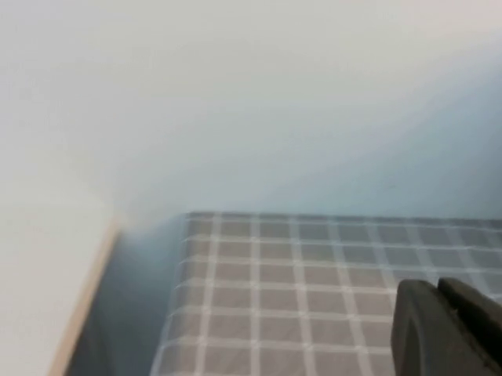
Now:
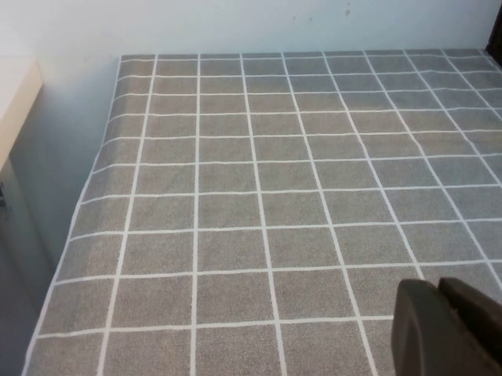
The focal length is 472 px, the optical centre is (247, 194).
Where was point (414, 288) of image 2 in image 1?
on the gripper
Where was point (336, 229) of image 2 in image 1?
out of view
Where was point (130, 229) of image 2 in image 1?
out of view
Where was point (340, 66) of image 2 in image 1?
[384, 235]
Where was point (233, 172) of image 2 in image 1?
[281, 360]
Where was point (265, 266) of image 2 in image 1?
out of view
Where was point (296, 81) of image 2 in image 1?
[343, 251]
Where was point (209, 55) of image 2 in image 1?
[264, 216]
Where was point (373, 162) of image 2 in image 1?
hidden
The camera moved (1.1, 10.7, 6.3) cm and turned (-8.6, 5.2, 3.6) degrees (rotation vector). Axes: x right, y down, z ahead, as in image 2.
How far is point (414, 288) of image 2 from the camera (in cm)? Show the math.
Match in image 1: it moves with the camera, so can't triangulate
Depth ≈ 10.4 cm
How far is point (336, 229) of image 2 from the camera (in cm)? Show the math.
Match in image 1: out of view, so can't triangulate
Depth ≈ 36.3 cm
